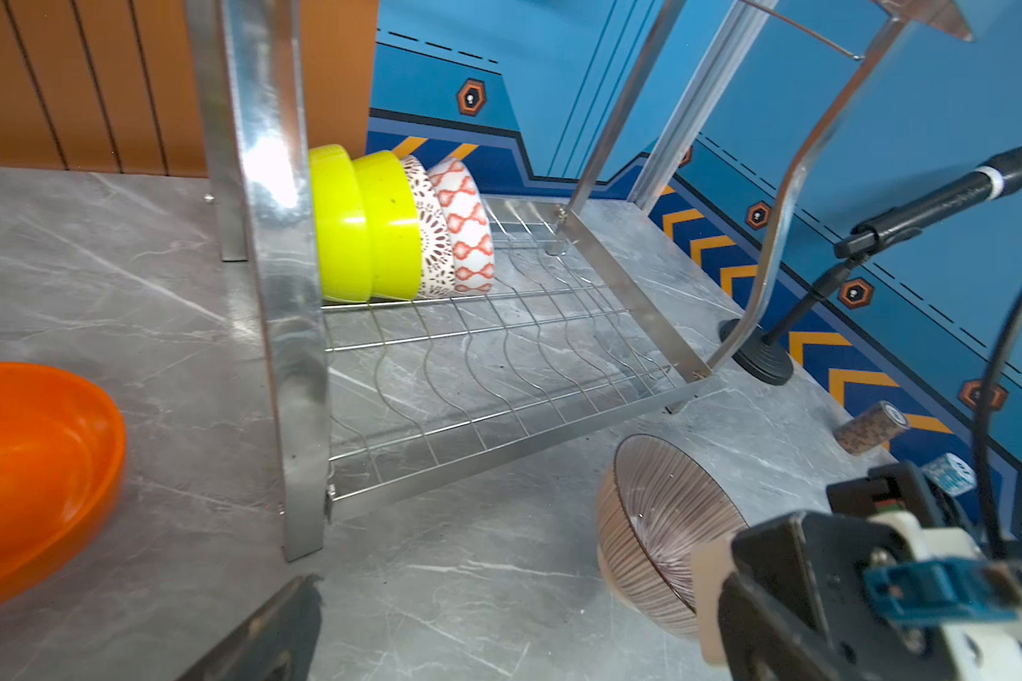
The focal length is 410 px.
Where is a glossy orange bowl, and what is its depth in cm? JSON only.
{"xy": [37, 426], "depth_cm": 21.0}
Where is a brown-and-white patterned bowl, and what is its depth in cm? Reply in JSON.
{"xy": [664, 509], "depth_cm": 28.8}
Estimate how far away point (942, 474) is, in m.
0.496
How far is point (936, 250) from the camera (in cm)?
57.3
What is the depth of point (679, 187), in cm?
84.1
